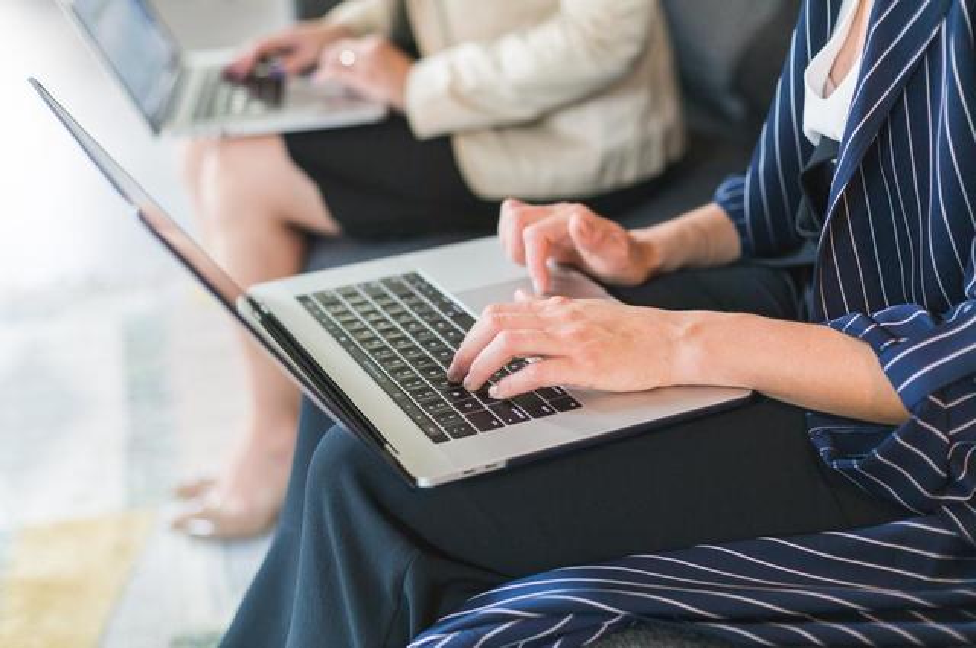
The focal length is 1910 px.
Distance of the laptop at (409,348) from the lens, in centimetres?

139.3 centimetres

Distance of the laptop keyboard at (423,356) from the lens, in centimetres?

138.1 centimetres

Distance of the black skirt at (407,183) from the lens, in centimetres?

194.4 centimetres

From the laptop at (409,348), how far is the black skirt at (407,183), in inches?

22.6 inches

